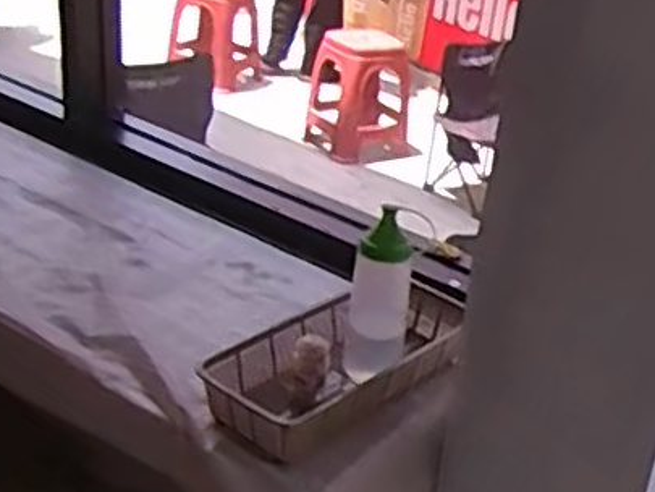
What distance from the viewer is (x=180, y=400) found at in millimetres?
1084

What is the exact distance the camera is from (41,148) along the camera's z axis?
176.9 centimetres

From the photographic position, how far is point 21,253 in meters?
1.368

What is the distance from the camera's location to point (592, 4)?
0.833 meters

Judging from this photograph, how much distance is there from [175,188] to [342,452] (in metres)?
1.209

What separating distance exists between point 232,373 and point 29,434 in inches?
29.41

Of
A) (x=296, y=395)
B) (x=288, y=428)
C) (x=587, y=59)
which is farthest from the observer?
(x=296, y=395)

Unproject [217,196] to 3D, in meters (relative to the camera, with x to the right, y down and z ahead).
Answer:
(-0.241, -0.108, 2.226)

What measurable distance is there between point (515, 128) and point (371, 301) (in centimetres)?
31.3

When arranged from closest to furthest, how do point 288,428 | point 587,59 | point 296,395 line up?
point 587,59, point 288,428, point 296,395

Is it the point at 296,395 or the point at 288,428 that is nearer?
the point at 288,428

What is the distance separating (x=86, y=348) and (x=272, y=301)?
251mm

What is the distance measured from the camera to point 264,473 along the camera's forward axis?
1038mm

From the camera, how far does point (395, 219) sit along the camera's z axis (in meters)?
1.107

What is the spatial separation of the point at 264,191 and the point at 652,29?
1.470 meters

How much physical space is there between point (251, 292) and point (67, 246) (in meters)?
0.259

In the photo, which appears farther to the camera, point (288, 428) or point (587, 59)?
point (288, 428)

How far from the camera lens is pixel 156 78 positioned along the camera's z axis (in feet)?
8.869

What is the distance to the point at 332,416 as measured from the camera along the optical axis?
1044mm

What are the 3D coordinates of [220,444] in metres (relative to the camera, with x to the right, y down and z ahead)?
(-0.112, 0.210, 1.054)

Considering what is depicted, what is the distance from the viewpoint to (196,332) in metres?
1.273

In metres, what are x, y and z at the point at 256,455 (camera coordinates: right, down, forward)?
(-0.073, 0.218, 1.034)
